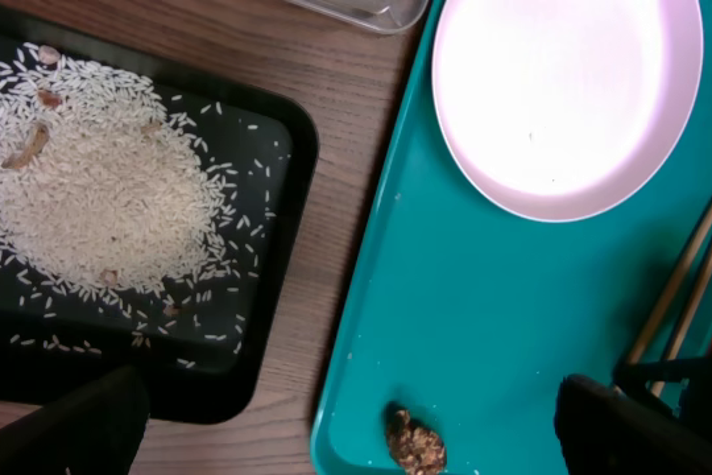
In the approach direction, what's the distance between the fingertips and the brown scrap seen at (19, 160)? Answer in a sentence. The approach-axis offset between the TCP and the brown scrap seen at (19, 160) is 0.15 m.
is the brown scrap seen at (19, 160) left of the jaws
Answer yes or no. Yes
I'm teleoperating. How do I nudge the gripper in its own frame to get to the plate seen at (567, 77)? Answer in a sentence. The gripper should go 0.14 m right, 0.04 m up and 0.23 m forward.
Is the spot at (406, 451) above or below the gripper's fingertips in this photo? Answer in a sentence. The spot at (406, 451) appears below the gripper's fingertips in the photo.
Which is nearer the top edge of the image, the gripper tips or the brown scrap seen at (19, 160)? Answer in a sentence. The brown scrap seen at (19, 160) is nearer the top of the image than the gripper tips.
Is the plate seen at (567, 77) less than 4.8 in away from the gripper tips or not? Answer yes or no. No
